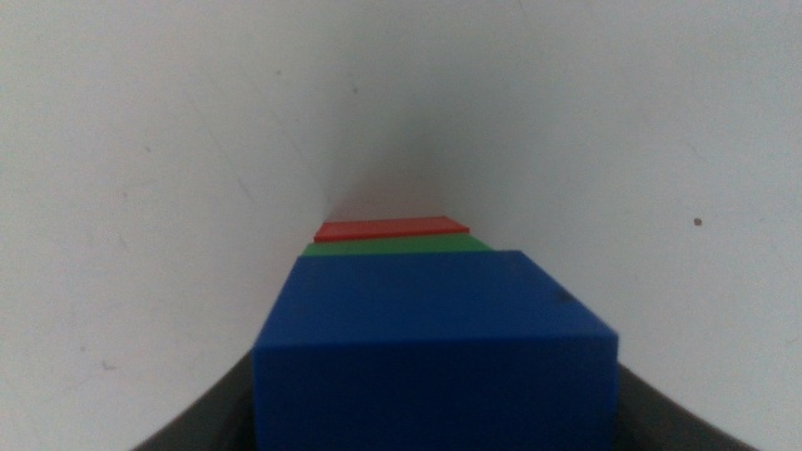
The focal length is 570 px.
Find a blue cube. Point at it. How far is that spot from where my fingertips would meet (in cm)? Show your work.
Where the fingertips would meet: at (419, 373), depth ≈ 11.9 cm
Blue cube: at (430, 351), depth ≈ 8.8 cm
Ahead = object depth - fingertip depth = 8.8 - 11.9 = -3.1 cm
Right of the fingertips ≈ 0.1 cm
Down from the fingertips ≈ -1.2 cm
Distance = sqrt(ahead^2 + right^2 + down^2) = sqrt((-3.1)^2 + 0.1^2 + (-1.2)^2) = 3.3 cm
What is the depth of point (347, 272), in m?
0.138
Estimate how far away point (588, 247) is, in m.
0.234
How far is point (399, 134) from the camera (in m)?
0.223
